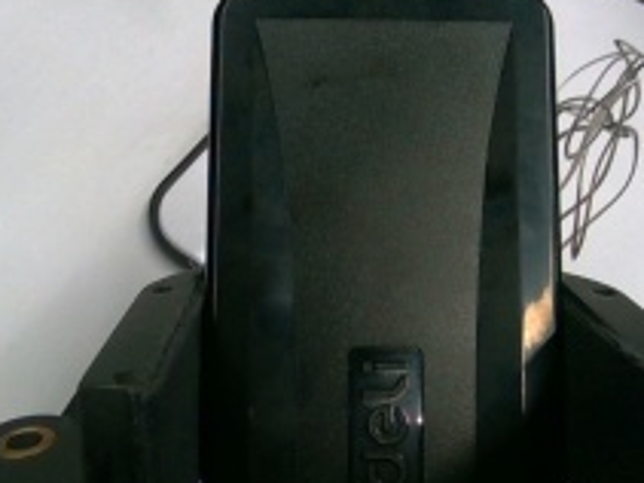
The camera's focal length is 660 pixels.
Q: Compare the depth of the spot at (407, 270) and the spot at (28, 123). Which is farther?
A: The spot at (28, 123).
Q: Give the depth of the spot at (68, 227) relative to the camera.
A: The depth is 21.1 centimeters.
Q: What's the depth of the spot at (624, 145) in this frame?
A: 24.1 centimeters, roughly.
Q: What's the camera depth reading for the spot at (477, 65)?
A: That's 9.1 centimeters.
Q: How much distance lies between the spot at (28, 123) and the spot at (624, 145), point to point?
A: They're about 21.0 centimeters apart.
